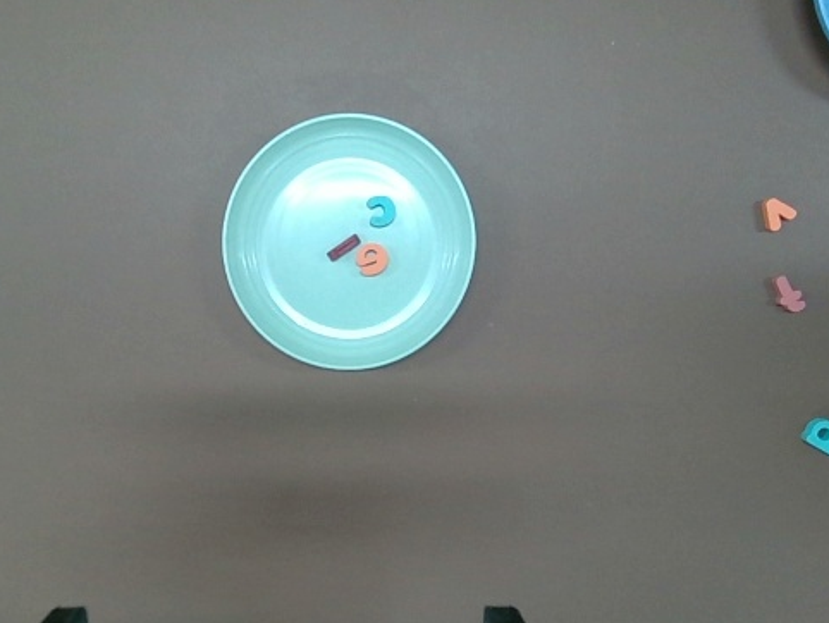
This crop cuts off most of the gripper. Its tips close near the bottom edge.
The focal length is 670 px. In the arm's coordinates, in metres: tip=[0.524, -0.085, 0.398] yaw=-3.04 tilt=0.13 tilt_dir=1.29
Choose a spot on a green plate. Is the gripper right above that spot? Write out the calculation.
Green plate: at (334, 317)
Spot straight below the gripper: (340, 347)
Gap right in the image ≈ -0.005 m
Gap up in the image ≈ 0.024 m
Image right, in the arm's axes = (cos(yaw), sin(yaw)) = (cos(-3.04), sin(-3.04)) = (-0.995, -0.101)
Image up, in the arm's axes = (-sin(yaw), cos(yaw)) = (0.101, -0.995)
Move = gap right * image right + gap up * image up = -0.005 * (-0.995, -0.101) + 0.024 * (0.101, -0.995) = (0.007, -0.023) m
Goal = tip + move = (0.524, -0.085) + (0.007, -0.023) = (0.531, -0.108) m
Distance to move = sqrt(0.007^2 + (-0.023)^2) = 0.024 m
Lined up (within 0.02 m)? 0.024 >= 0.02, so no
